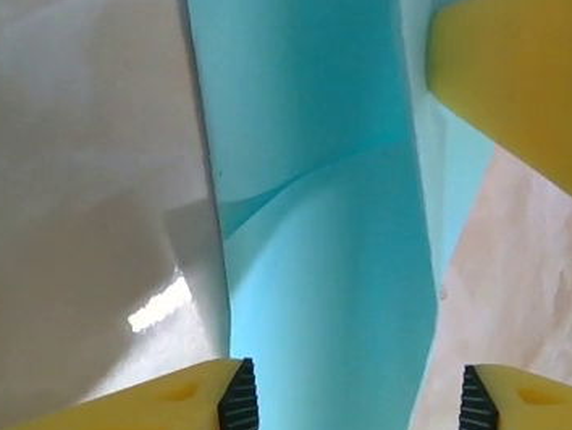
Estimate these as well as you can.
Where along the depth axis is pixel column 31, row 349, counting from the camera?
3.8 in
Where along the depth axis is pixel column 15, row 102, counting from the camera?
3.5 in
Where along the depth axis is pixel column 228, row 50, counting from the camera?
4.2 in
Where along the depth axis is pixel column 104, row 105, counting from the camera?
3.8 in
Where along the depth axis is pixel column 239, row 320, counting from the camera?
4.7 in
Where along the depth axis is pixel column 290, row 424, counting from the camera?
5.2 in
